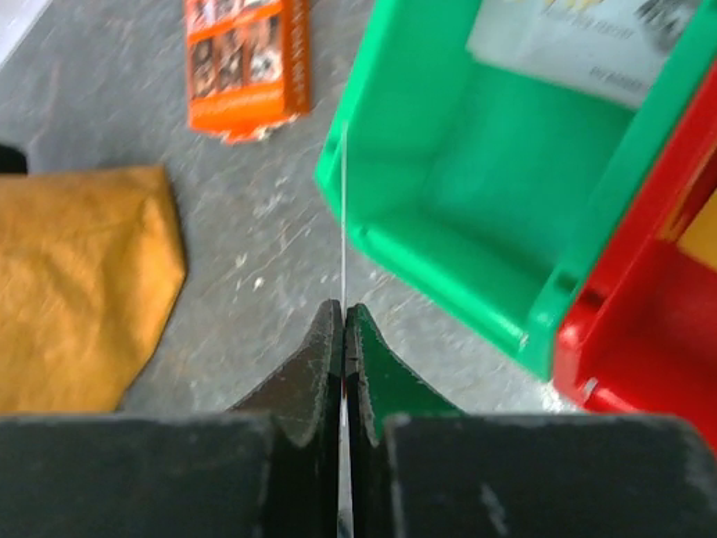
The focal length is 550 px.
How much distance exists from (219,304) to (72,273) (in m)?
0.112

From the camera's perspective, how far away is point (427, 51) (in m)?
0.234

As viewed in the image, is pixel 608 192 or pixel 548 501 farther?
pixel 608 192

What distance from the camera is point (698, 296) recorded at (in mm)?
213

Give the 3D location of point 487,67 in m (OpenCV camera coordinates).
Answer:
(0.063, -0.098, 0.261)

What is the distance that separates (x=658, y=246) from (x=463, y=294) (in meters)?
0.083

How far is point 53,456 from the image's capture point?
33 millimetres

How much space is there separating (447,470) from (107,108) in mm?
562

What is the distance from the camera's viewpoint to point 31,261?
15.18 inches

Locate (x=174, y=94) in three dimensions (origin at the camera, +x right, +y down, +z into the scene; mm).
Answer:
(-151, -143, 438)

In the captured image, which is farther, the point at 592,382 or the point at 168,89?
the point at 168,89

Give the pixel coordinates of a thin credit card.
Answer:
(344, 215)

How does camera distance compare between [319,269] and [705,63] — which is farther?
[319,269]

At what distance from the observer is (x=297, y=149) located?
1.165 feet

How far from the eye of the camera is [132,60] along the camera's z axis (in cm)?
47.3

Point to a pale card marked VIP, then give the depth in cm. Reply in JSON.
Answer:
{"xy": [597, 7], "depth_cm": 20.9}

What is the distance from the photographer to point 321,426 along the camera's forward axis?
2.88 inches

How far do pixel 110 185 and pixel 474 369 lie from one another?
0.318 metres

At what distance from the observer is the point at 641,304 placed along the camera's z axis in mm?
218
